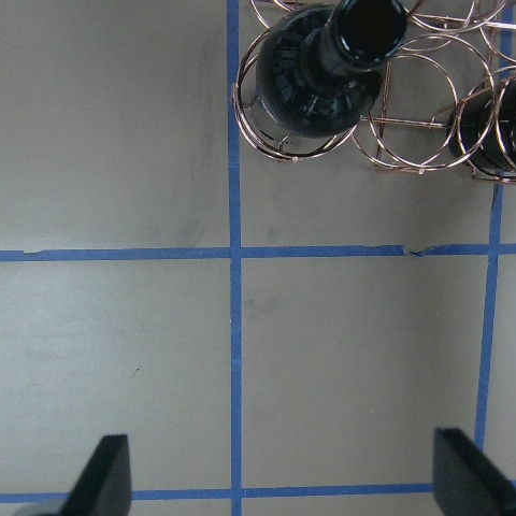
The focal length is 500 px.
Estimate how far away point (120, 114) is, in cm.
42.7
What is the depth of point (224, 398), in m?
0.471
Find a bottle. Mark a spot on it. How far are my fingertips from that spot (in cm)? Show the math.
Where the fingertips would meet: at (278, 441), depth: about 16.0 cm
Bottle: at (318, 83), depth: about 24.9 cm
Forward = object depth - fingertip depth = 24.9 - 16.0 = 8.9 cm
Right of the fingertips: about 2.6 cm
Down from the fingertips: about -14.6 cm
Total distance = sqrt(forward^2 + right^2 + down^2) = sqrt(8.9^2 + 2.6^2 + (-14.6)^2) = 17.3 cm
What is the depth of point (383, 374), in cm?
47.1
